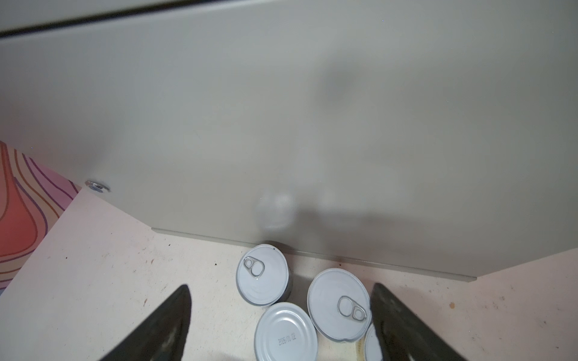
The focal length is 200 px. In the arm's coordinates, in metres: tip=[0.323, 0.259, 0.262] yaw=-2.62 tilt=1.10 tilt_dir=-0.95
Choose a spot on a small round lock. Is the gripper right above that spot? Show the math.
Small round lock: at (97, 186)
Going straight down, the gripper lands at: (304, 320)
Gap right in the picture ≈ -0.244 m
Gap up in the picture ≈ 0.132 m
Picture right, in the arm's axes = (cos(yaw), sin(yaw)) = (cos(-2.62), sin(-2.62)) = (-0.867, -0.498)
Picture up, in the arm's axes = (-sin(yaw), cos(yaw)) = (0.498, -0.867)
Move = gap right × picture right + gap up × picture up = -0.244 × (-0.867, -0.498) + 0.132 × (0.498, -0.867) = (0.277, 0.007) m
Goal = tip + move = (0.323, 0.259) + (0.277, 0.007) = (0.600, 0.266) m
Distance to move = √(0.277² + 0.007²) = 0.277 m
Lined up (within 0.02 m)? 0.277 ≥ 0.02, so no
